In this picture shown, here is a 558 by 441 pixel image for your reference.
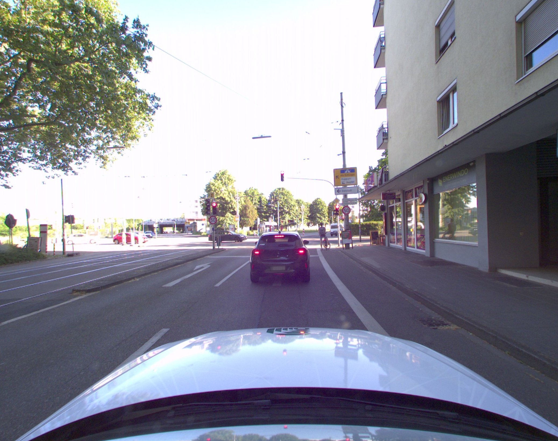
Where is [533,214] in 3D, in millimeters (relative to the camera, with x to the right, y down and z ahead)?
(6734, -145, 6772)

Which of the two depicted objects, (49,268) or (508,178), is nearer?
(508,178)

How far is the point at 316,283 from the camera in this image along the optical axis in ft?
23.3

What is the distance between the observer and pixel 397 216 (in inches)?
590

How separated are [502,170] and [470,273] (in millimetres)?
2872

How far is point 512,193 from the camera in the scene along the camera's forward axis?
6866 mm

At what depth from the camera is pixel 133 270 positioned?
9261 millimetres

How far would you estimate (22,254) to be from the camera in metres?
15.3

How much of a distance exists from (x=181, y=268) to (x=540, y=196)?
11.8m

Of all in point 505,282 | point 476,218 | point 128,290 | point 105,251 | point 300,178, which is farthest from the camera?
point 105,251

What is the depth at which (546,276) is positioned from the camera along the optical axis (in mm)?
5541

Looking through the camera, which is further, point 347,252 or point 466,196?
point 347,252

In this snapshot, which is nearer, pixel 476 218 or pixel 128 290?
pixel 128 290

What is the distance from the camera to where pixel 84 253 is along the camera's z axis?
2145 centimetres

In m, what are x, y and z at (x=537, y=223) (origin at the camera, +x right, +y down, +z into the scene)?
(7.05, 0.07, 6.95)

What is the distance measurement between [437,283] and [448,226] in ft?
17.6

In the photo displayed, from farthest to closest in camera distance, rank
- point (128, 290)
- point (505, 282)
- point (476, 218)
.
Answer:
point (476, 218), point (128, 290), point (505, 282)

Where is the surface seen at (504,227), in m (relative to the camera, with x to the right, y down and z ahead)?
(6.05, 0.20, 6.86)

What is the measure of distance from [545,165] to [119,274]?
12.8 meters

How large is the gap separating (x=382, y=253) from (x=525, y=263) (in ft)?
19.6

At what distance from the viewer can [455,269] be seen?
7.40m

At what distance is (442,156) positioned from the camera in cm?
715

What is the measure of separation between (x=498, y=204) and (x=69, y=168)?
92.2ft
